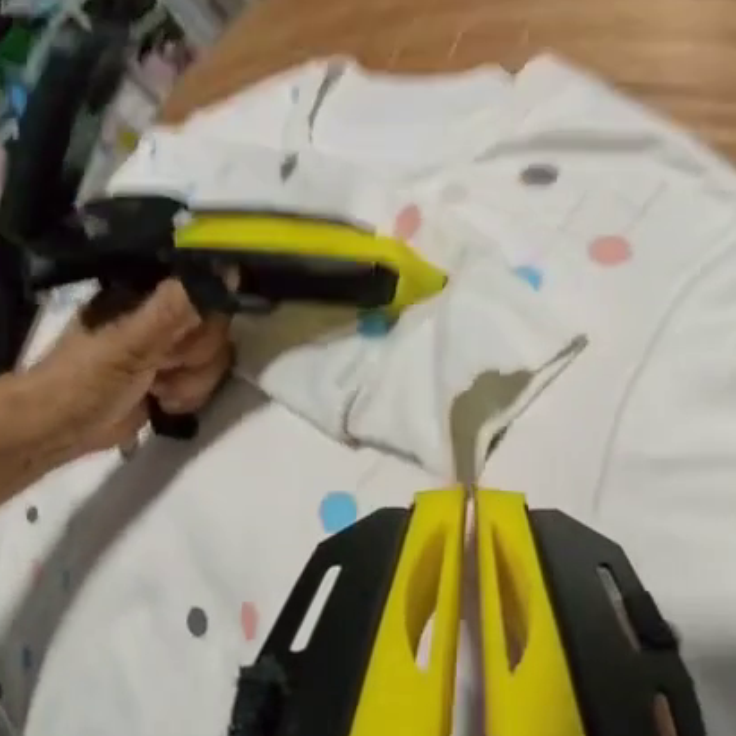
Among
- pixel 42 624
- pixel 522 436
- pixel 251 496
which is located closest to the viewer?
pixel 522 436

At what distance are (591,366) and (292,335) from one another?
203 mm

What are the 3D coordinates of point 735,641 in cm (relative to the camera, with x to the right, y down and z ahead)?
(14.6, 10.3, 14.0)

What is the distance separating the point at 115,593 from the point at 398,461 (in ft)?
0.924

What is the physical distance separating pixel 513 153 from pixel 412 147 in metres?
0.094

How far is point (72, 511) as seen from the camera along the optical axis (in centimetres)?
44.7

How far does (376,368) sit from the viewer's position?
309 millimetres

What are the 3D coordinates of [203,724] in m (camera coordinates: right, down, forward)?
(-0.127, 0.230, 0.277)

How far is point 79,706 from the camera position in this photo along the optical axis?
1.135 ft

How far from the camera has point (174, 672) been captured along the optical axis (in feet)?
1.008

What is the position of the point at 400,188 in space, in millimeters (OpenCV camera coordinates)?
(19, -133, 368)

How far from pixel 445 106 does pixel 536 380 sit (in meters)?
0.289

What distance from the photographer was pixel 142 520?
1.264 feet

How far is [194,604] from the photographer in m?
0.322

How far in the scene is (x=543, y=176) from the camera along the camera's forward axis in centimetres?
32.6

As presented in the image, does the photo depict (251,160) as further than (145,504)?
Yes

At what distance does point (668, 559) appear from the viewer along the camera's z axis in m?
0.173

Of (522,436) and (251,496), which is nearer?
(522,436)

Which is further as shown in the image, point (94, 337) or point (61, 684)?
point (61, 684)

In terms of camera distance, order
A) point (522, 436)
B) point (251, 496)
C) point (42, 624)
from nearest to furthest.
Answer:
point (522, 436) < point (251, 496) < point (42, 624)

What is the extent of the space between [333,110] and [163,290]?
1.087 feet

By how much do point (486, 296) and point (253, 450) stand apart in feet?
0.612

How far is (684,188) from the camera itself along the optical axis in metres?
0.266
